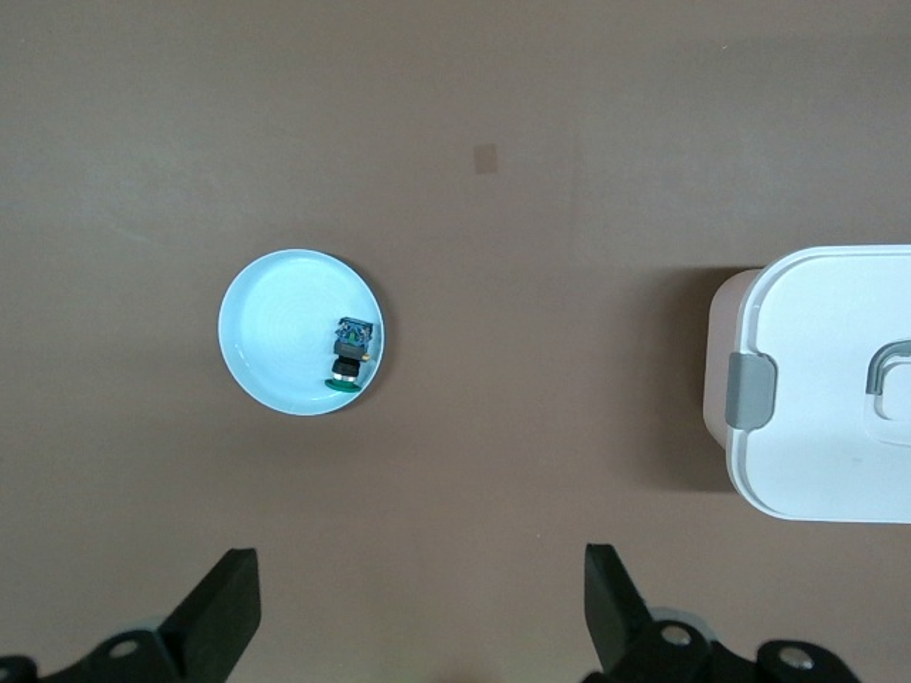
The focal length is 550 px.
| Up/down to aim the gripper at the blue switch @ x=346, y=353 (camera frame) | Up. |
| end effector approach offset of the blue switch @ x=346, y=353 | 42.9 centimeters. |
| the box @ x=826, y=427 ahead of fingertips along the tool axis | 29.2 centimeters. |
